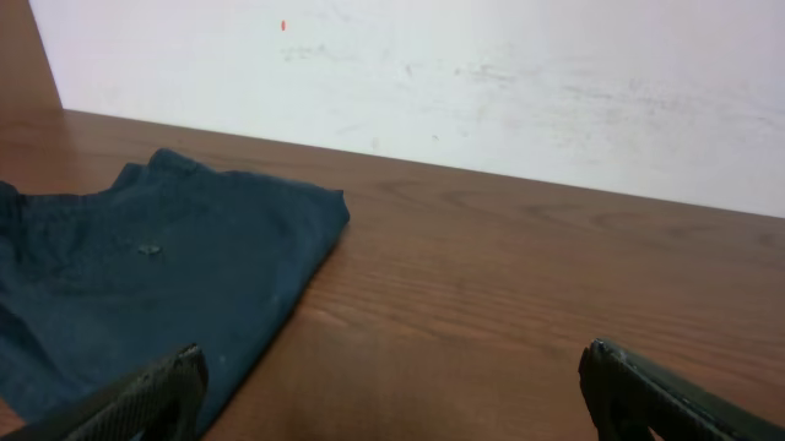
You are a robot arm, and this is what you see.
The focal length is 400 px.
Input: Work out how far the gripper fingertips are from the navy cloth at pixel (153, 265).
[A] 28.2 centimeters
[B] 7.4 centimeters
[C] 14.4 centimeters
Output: A
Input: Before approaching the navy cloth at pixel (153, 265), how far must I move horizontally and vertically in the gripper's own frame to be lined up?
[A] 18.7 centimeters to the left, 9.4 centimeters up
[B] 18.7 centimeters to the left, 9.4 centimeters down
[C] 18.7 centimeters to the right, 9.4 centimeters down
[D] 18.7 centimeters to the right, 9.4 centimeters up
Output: B
